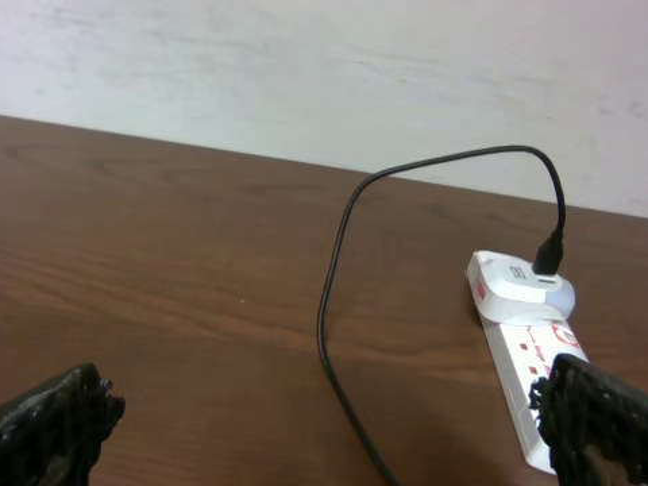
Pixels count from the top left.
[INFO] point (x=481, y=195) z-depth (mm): 587
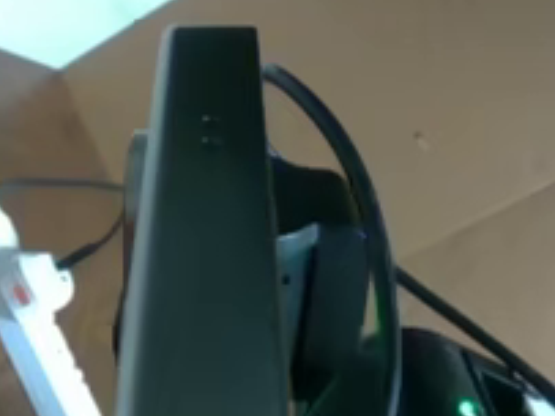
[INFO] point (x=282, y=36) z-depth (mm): 1080
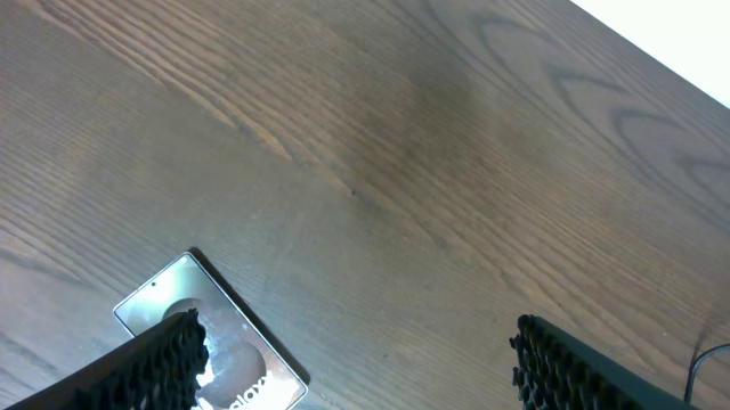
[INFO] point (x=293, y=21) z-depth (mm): 378
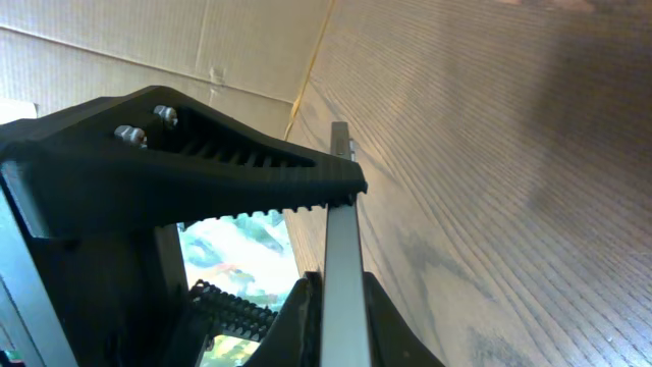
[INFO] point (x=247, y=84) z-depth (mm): 680
